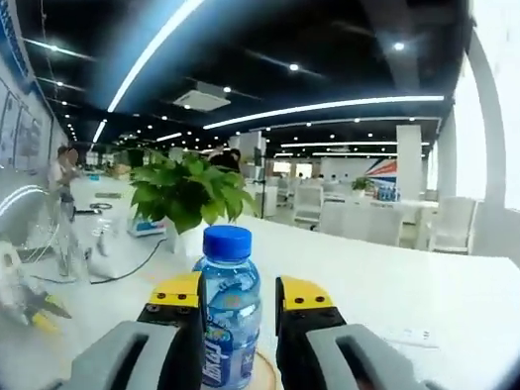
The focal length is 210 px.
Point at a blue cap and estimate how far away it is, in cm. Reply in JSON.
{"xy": [226, 242], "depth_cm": 15.3}
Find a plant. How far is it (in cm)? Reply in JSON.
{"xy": [188, 190], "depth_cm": 53.0}
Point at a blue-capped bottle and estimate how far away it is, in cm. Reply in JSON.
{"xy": [232, 279], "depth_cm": 14.9}
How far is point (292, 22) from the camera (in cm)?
199.8
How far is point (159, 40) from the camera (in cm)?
206.4
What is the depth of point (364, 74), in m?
2.696
